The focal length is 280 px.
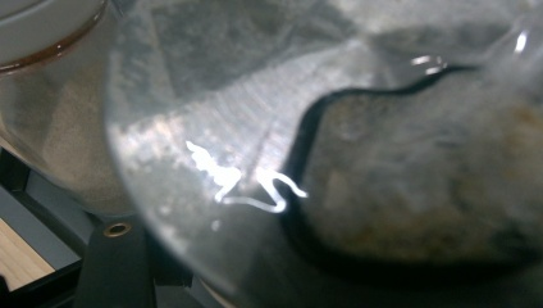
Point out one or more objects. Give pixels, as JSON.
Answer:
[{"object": "clear glass jar", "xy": [359, 159]}, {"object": "brownish grainy filling", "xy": [437, 193]}, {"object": "wooden table", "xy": [17, 261]}, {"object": "white lid", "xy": [45, 26]}]

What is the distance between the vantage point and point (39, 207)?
0.147 metres

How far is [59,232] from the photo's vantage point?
13.0cm
